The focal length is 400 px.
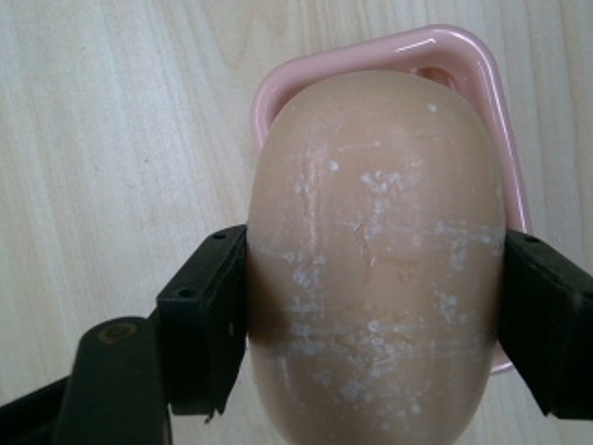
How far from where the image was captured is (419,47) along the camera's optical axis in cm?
12.9

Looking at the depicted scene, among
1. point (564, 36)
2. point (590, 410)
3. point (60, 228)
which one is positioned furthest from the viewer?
point (60, 228)

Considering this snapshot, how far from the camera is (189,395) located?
0.236ft

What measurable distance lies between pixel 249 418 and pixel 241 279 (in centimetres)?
12.0

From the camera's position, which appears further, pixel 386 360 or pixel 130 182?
pixel 130 182

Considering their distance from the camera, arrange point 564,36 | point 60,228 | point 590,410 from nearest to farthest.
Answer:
point 590,410, point 564,36, point 60,228

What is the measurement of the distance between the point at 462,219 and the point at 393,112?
2.4cm

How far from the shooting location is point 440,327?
73mm

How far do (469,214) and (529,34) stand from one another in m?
0.125

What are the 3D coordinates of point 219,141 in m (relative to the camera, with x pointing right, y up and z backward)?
(-0.031, 0.033, -0.170)

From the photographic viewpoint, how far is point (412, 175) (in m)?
0.072

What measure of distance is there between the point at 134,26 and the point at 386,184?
0.146m

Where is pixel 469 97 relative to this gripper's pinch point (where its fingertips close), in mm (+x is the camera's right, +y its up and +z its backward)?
(41, 49, -21)

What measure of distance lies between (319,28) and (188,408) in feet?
0.478

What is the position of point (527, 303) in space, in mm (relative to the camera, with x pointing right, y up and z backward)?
(45, -16, -75)

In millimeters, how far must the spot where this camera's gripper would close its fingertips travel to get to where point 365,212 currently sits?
40

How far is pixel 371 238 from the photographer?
0.238ft

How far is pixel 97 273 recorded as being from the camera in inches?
7.06

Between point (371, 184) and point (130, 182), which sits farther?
point (130, 182)

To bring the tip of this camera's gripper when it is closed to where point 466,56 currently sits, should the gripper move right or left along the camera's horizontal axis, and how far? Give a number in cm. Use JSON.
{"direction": "right", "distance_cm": 3.8}

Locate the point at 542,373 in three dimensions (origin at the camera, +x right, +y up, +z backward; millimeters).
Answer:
(46, -28, -71)

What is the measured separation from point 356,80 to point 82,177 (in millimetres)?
140

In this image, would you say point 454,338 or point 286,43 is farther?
point 286,43

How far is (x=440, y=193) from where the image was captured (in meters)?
0.073

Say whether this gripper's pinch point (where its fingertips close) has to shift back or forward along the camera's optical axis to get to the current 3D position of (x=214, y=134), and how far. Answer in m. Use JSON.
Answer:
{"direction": "forward", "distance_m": 0.058}

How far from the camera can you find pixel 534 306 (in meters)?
0.073

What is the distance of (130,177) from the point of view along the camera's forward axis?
17.4 cm
